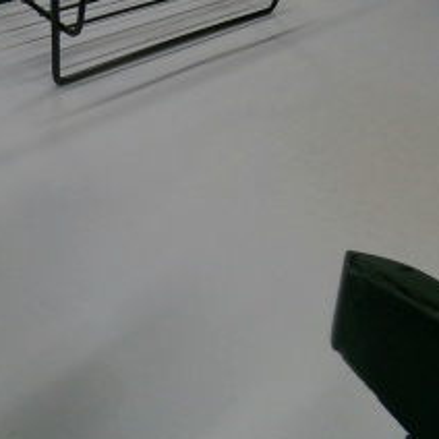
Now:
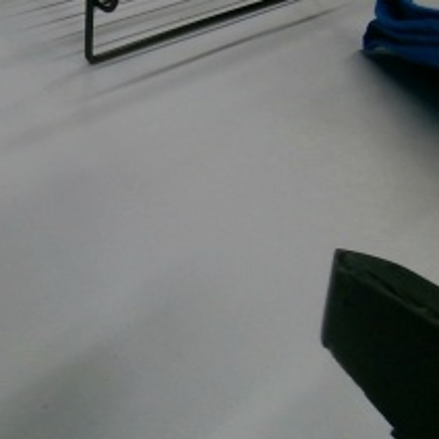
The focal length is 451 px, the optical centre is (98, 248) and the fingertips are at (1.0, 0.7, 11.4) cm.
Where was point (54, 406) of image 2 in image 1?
[44, 422]
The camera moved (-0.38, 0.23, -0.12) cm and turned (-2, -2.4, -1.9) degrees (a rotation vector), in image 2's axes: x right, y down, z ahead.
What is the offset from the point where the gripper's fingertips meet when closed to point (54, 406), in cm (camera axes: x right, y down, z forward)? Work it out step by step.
Same point in image 1: (44, 422)
Lens distortion: small
Without the rotation = (44, 422) rotated by (2, 2.4, 1.9) degrees = (58, 402)
Disparity in x = 58 - 54 = 4 px, too small to triangulate
Estimated depth ≈ 14.0 cm
Right of the camera = (x - centre x) × depth / focal length = (54 - 98) × 14.0 / 451 = -1.4 cm
Down from the camera = (y - centre y) × depth / focal length = (406 - 248) × 14.0 / 451 = 4.9 cm
From the fingertips = (right, down, depth) - fingertips = (-1.4, 4.9, 14.0) - (1.0, 0.7, 11.4) = (-2.4, 4.2, 2.6) cm
Would closing now pinch that exact spot? no
